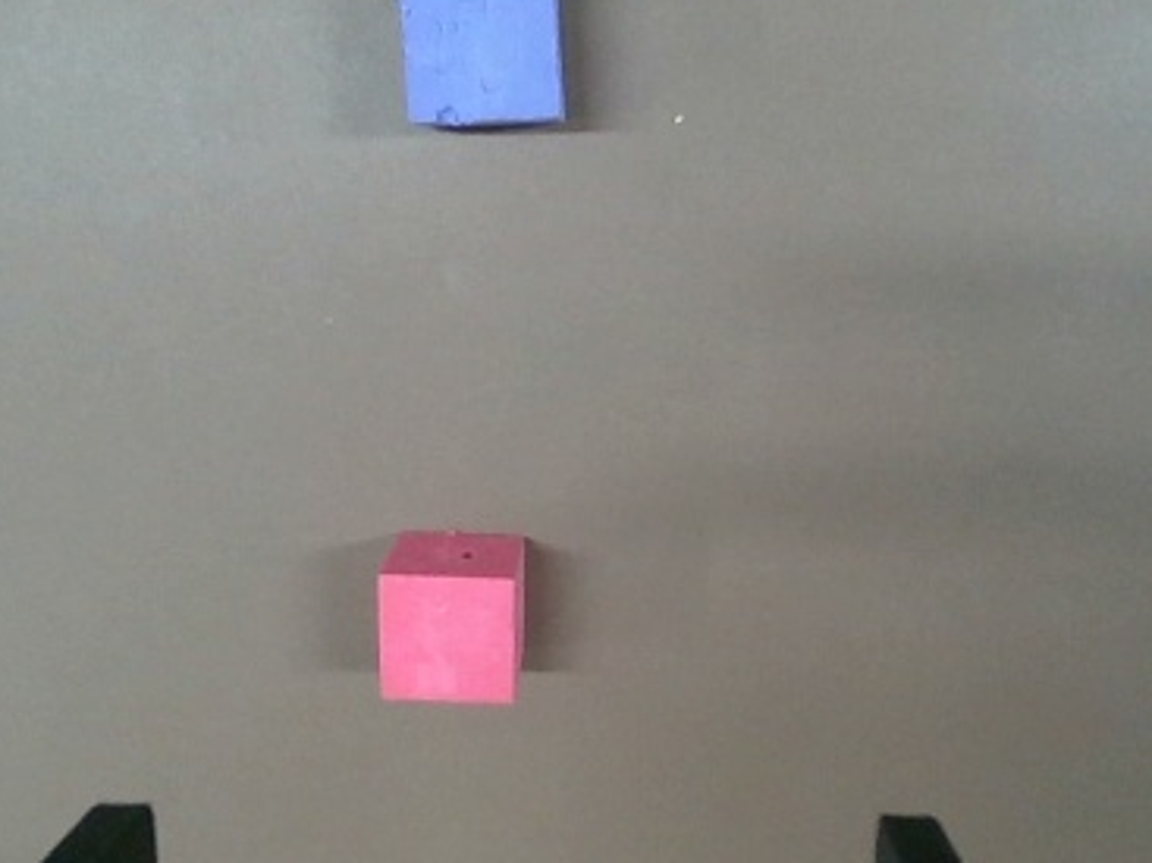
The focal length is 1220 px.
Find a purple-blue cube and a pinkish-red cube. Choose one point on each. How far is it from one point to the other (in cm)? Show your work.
Purple-blue cube: at (484, 45), depth ≈ 48.1 cm
Pinkish-red cube: at (453, 616), depth ≈ 53.3 cm
Offset across the image ≈ 23.5 cm
Depth offset = 53.3 − 48.1 = 5.2 cm
Total distance = √(offset across the image² + depth offset²) = √(23.5² + 5.2²) = 24.1 cm
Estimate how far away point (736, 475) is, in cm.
57.7
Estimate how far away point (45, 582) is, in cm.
59.5
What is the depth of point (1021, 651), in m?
0.595
